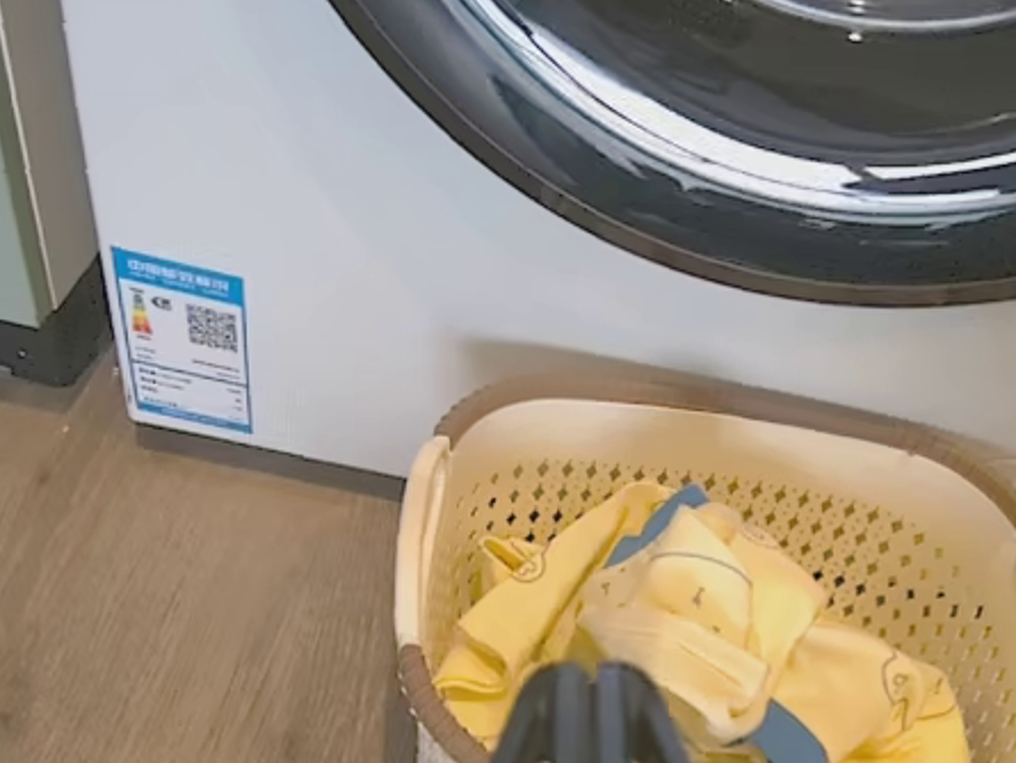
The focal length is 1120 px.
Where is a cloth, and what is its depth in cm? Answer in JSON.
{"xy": [660, 590], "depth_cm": 43.4}
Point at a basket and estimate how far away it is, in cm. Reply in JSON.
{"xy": [916, 537], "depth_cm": 55.9}
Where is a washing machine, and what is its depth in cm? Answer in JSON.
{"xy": [966, 81], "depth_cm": 41.0}
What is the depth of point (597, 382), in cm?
53.9
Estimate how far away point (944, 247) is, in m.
0.429
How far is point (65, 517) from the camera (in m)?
0.621
